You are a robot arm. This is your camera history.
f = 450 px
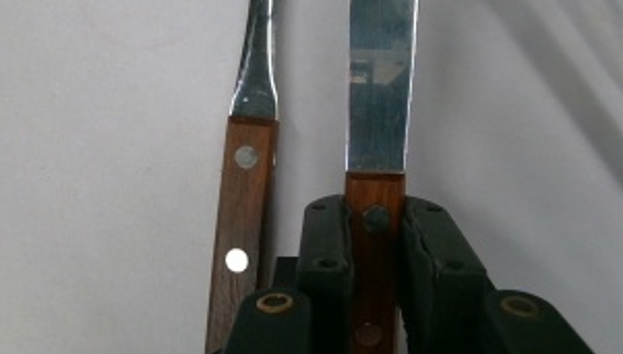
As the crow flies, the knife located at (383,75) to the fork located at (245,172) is 5 cm.
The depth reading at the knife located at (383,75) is 9 cm.
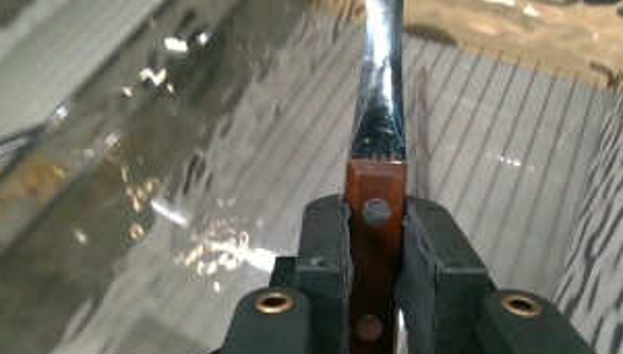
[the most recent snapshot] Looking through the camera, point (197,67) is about 17 cm away.
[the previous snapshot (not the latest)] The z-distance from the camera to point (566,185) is 12 cm.
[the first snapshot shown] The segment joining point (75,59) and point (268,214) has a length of 7 cm.
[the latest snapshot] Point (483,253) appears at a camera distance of 19 cm.
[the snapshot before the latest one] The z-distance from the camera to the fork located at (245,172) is 12 cm.
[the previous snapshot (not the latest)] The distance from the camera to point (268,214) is 12 cm.
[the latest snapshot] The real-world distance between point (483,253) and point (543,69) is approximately 12 cm.
